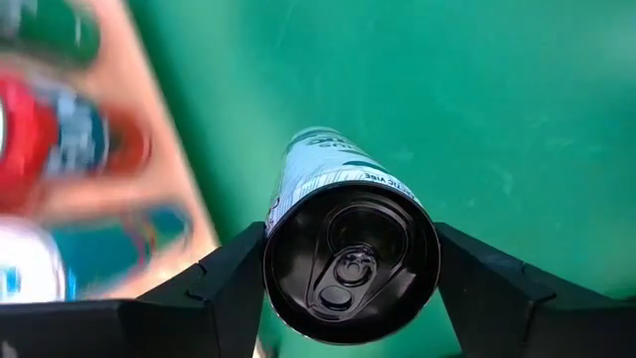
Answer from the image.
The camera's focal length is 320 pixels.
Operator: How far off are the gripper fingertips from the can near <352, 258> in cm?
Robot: 1.2 centimeters.
